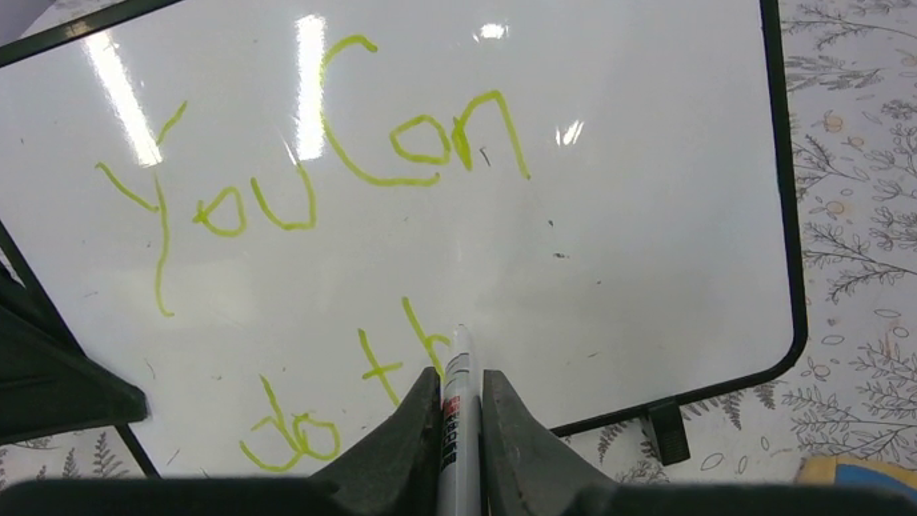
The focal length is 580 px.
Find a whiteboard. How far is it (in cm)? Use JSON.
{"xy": [499, 143], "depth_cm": 20.9}
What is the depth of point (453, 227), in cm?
22.2
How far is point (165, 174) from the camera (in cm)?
21.2
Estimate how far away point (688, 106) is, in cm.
20.5
